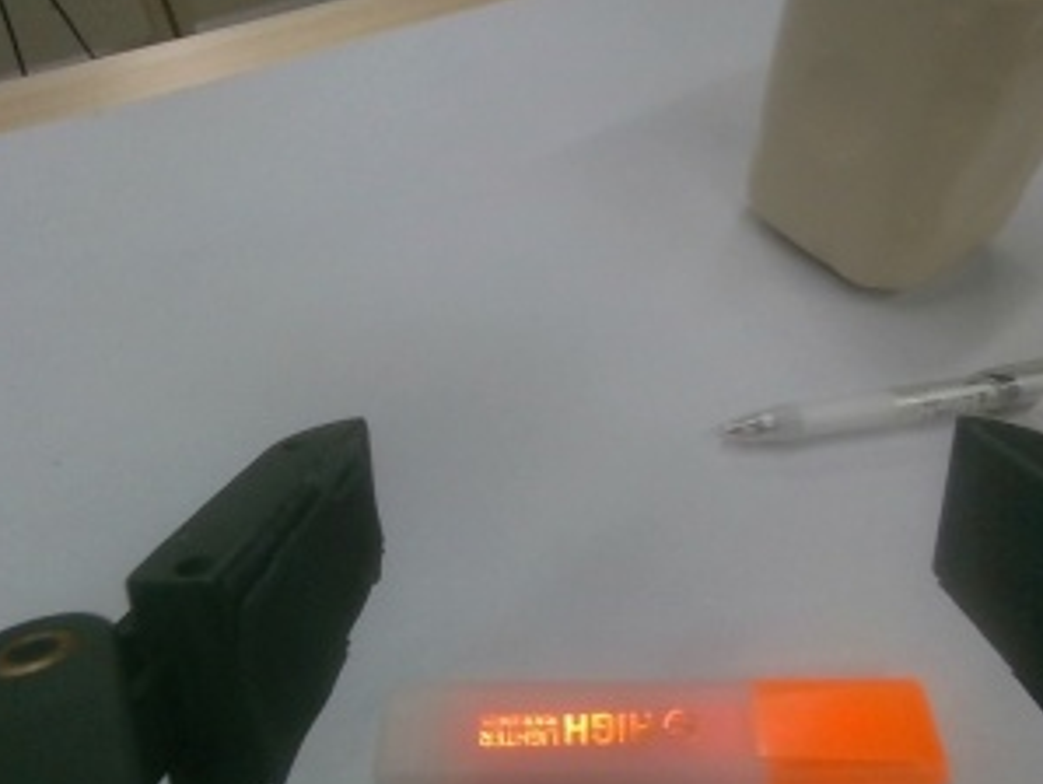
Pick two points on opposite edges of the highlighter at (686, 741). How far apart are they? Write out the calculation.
Actual span: about 12.2 cm
Opposite edges: (382, 749), (942, 736)
Span in pixels = sqrt((942 - 382)^2 + (749 - 736)^2) = 560 px
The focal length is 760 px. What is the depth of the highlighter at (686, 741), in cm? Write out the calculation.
Distance = focal length * actual span / span in pixels = 760 * 12.2 / 560 = 16.6 cm
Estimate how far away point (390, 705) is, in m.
0.18
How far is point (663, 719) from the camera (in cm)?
16.4
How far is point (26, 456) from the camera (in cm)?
21.8
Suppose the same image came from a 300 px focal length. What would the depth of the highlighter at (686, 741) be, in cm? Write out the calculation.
Distance = focal length * actual span / span in pixels = 300 * 12.2 / 560 = 6.5 cm
